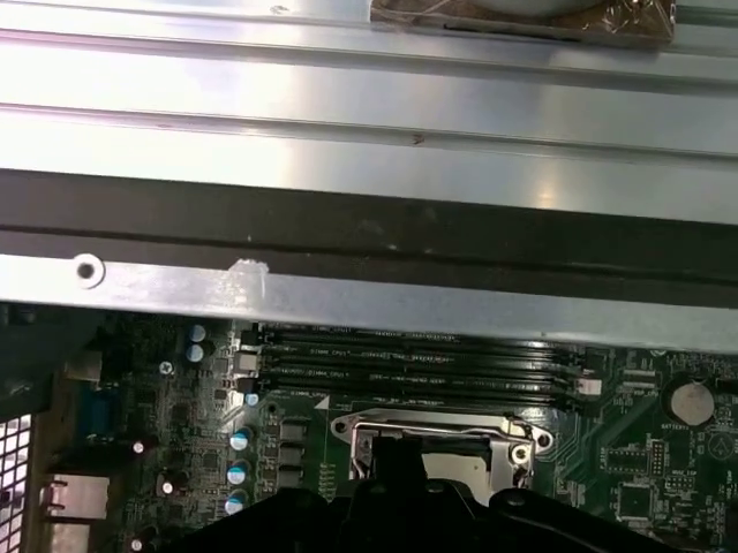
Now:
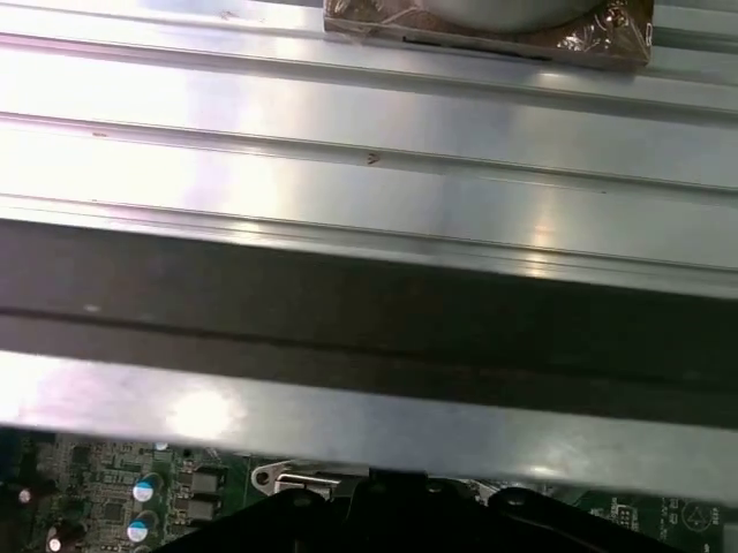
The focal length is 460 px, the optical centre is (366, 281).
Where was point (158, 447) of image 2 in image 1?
[247, 403]
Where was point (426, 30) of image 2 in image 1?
[465, 17]
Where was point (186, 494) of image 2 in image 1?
[273, 444]
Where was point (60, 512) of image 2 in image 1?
[165, 462]
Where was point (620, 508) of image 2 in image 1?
[654, 442]
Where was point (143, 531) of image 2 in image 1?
[241, 475]
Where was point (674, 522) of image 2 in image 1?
[700, 452]
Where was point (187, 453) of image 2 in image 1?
[272, 408]
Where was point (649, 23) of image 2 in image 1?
[673, 3]
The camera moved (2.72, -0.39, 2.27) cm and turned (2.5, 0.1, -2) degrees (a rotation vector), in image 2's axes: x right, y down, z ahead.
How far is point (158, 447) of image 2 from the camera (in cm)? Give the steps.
Same point in image 1: (247, 403)
Lens distortion: small
With the camera's turn undone = (247, 403) rotated by (-2.5, -0.1, 2) degrees = (240, 420)
Disparity in x = 240 - 158 = 82 px
Pixels from centre = 240 - 366 = -126 px
Depth = (focal length * move right - pixels from centre * move ahead) / disparity = (460 * 2.72 - (-126) * 2.27) / 82 = (1251.2 - (-286.02)) / 82 = 1537.22 / 82 = 18.7 cm
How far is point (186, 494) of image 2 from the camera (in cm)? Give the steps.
Same point in image 1: (273, 444)
Lens distortion: small
With the camera's turn undone = (273, 444) rotated by (-2.5, -0.1, 2) degrees = (265, 464)
Disparity in x = 265 - 186 = 79 px
Pixels from centre = 265 - 366 = -101 px
Depth = (focal length * move right - pixels from centre * move ahead) / disparity = (460 * 2.72 - (-101) * 2.27) / 79 = (1251.2 - (-229.27)) / 79 = 1480.47 / 79 = 18.7 cm
